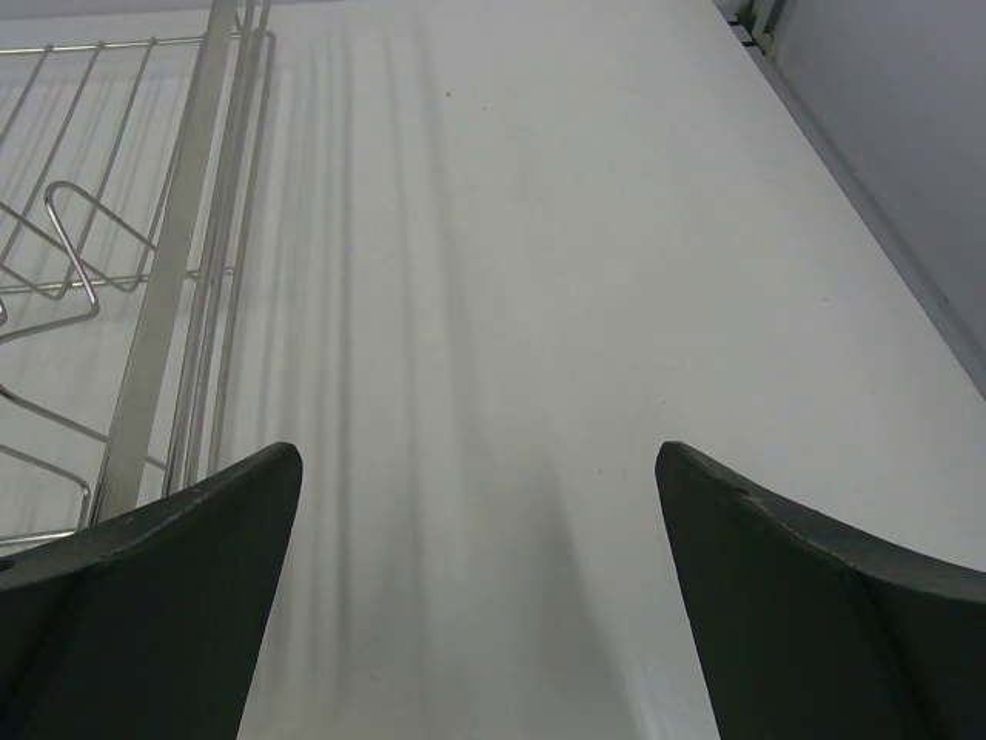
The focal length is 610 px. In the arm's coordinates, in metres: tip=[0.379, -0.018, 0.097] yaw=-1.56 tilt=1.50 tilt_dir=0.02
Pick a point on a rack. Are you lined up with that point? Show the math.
Rack: pixel (63, 91)
Spot straight below the gripper: (479, 567)
Error right in the image ≈ -0.259 m
Error up in the image ≈ 0.283 m
Image right, in the arm's axes = (cos(yaw), sin(yaw)) = (cos(-1.56), sin(-1.56)) = (0.011, -1.000)
Image up, in the arm's axes = (-sin(yaw), cos(yaw)) = (1.000, 0.011)
Move = error right × image right + error up × image up = -0.259 × (0.011, -1.000) + 0.283 × (1.000, 0.011) = (0.280, 0.262) m
Target = tip + move = (0.379, -0.018) + (0.280, 0.262) = (0.659, 0.244) m
Distance to move = √(0.280² + 0.262²) = 0.383 m
Lined up (within 0.02 m)? 0.383 ≥ 0.02, so no
